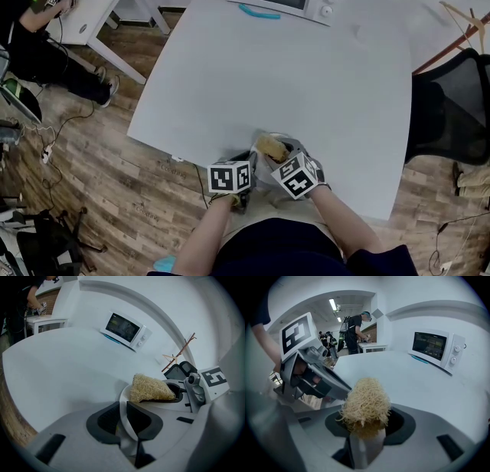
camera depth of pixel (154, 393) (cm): 9.2
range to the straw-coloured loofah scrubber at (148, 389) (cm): 9.5
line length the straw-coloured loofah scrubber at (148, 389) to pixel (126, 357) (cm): 25.2
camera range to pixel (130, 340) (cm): 48.4
